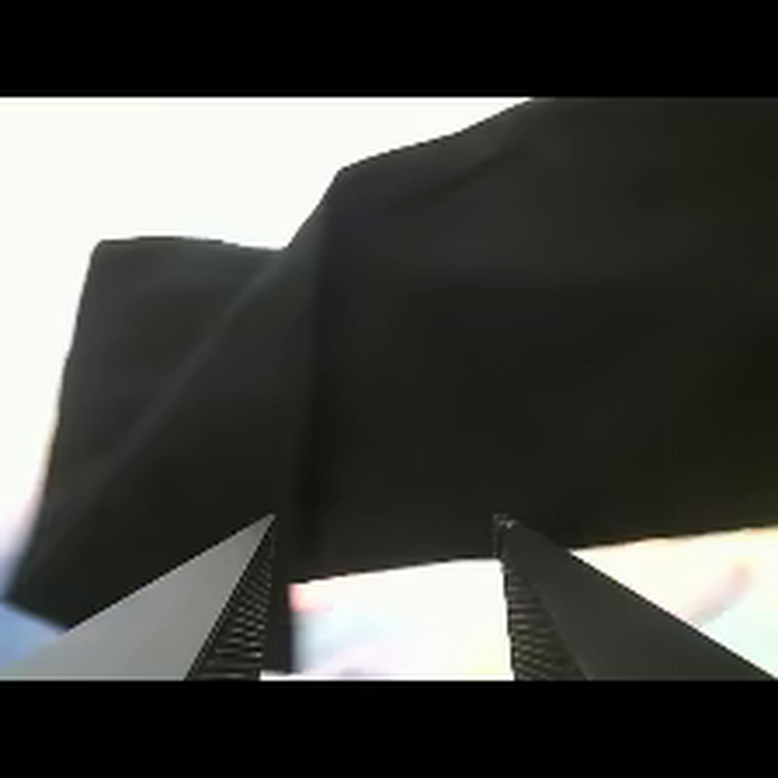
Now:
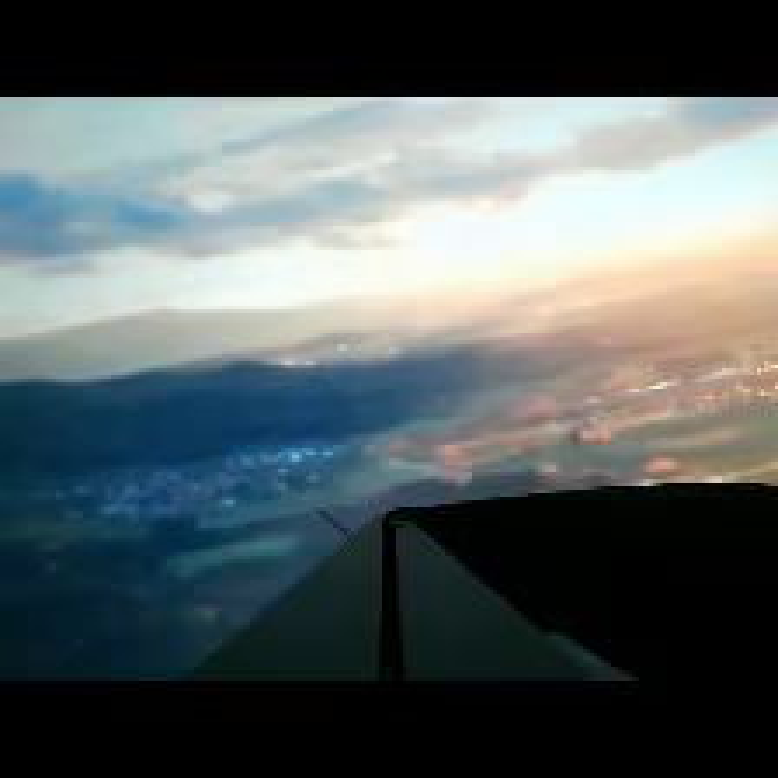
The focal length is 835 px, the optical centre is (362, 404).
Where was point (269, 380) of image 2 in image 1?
out of view
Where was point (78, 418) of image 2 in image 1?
out of view
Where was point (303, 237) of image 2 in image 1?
out of view
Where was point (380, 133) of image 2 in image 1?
out of view
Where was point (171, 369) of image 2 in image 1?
out of view
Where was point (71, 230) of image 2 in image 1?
out of view
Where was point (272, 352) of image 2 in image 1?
out of view
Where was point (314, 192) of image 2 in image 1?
out of view
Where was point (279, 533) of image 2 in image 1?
out of view
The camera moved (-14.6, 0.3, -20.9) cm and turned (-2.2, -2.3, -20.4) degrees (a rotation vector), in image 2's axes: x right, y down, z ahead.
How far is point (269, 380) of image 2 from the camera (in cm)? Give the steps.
In image 1: out of view, so can't triangulate
Depth by eye ≈ 55.3 cm
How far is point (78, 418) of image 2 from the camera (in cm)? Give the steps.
In image 1: out of view, so can't triangulate
Depth by eye ≈ 57.6 cm
